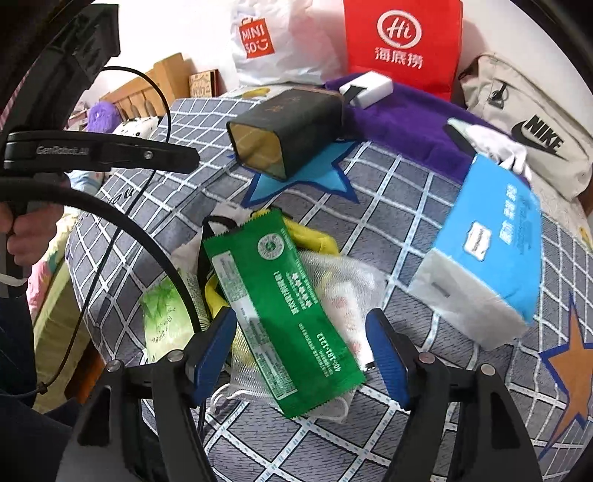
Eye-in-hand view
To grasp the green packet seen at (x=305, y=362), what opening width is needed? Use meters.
0.049 m
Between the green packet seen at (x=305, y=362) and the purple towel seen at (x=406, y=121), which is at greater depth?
the purple towel
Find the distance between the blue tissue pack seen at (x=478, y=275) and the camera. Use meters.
0.097 m
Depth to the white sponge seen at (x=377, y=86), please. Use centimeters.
28.1 cm
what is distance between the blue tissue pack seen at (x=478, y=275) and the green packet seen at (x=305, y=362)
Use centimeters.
11.1 cm
